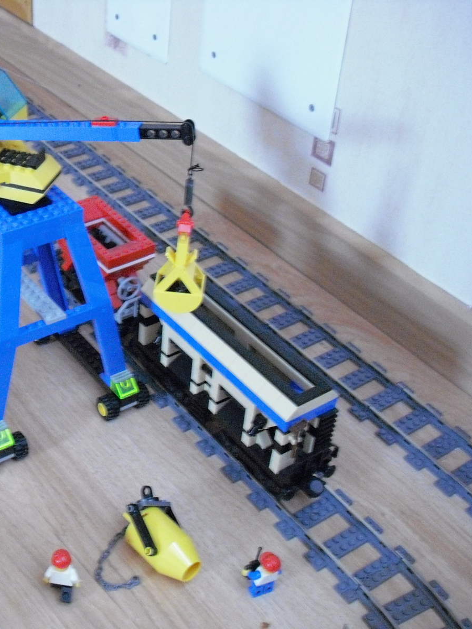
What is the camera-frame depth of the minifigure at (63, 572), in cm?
63.6
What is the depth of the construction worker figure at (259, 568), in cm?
64.1
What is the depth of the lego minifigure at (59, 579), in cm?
63.6
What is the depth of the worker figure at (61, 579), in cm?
63.6
